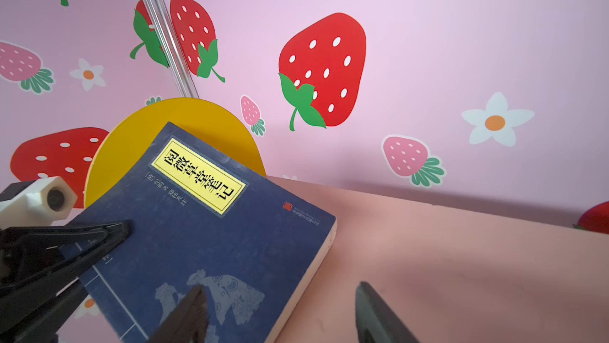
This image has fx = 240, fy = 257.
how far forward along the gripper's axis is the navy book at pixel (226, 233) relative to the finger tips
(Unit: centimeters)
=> 7.0 cm in the pointing direction.
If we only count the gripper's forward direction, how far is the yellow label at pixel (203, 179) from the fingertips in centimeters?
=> 11.0 cm.
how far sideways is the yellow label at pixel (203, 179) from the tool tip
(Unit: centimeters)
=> Looks like 6.2 cm left.
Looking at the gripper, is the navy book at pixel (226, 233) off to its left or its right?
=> Left.
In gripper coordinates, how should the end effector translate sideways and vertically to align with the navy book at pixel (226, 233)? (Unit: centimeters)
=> It's 3.7 cm left and 3.2 cm down in the gripper's frame.
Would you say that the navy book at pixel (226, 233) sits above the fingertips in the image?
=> Yes.
